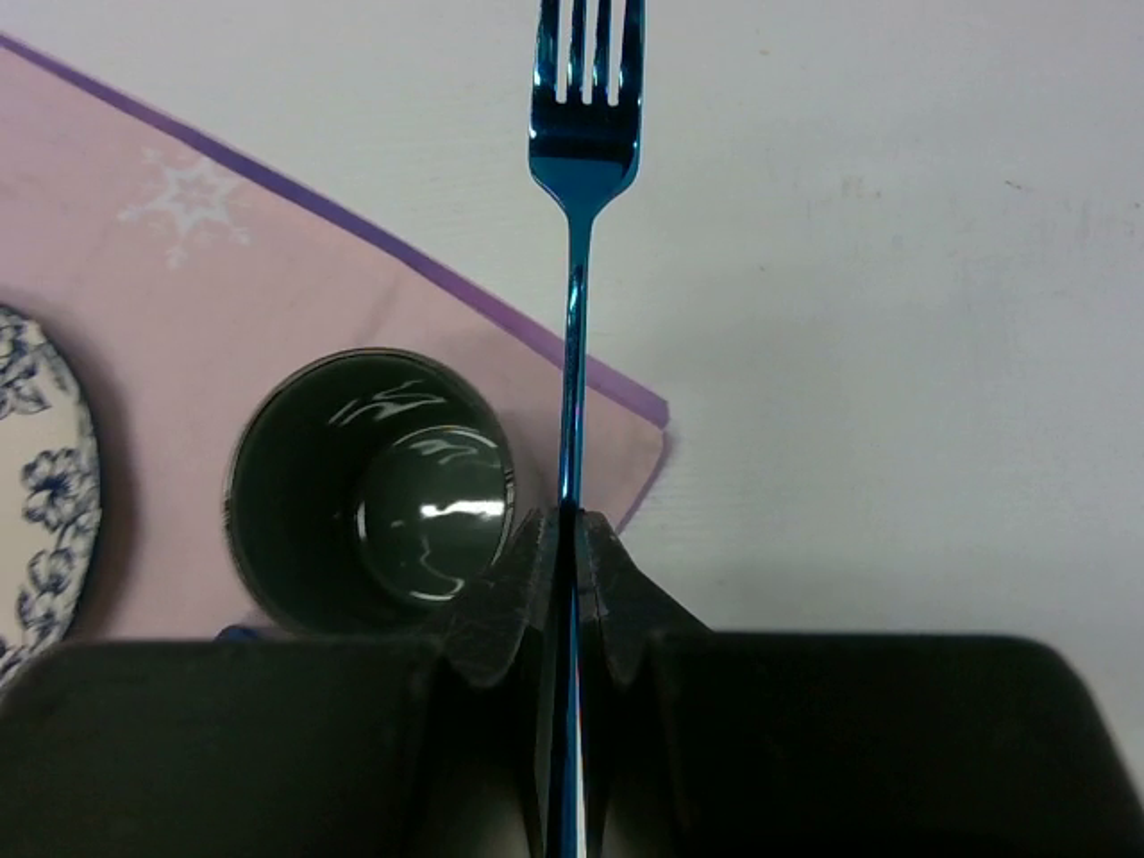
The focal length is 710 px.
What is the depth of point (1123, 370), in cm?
26.8
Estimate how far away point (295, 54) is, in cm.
34.0
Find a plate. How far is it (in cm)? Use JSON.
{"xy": [49, 456], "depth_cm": 30.5}
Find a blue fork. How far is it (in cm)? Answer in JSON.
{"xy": [581, 134], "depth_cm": 14.7}
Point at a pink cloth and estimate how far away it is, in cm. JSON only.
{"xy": [172, 269], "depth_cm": 32.0}
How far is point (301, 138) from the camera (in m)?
0.330
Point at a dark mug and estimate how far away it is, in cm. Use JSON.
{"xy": [376, 487], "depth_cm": 28.5}
